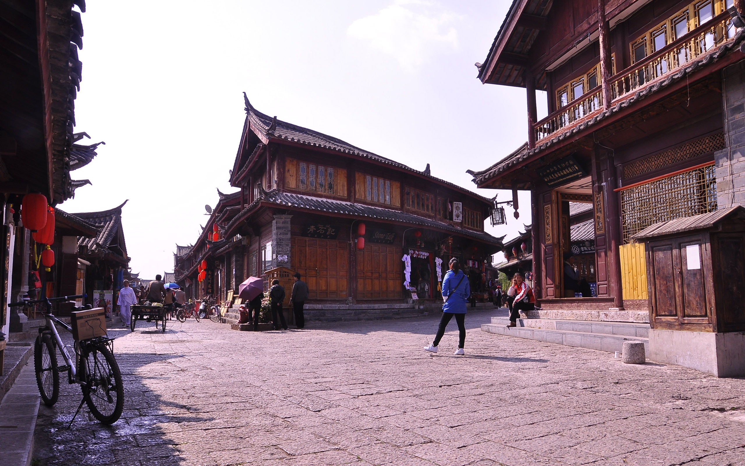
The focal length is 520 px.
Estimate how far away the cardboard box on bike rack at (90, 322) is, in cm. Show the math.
Opposite edges: (71, 327), (105, 321)
True span ≈ 29.7 cm
Span in pixels = sqrt((105 - 71)^2 + (327 - 321)^2) = 35 px
Depth = focal length * true span / span in pixels = 520 * 29.7 / 35 = 441.3 cm
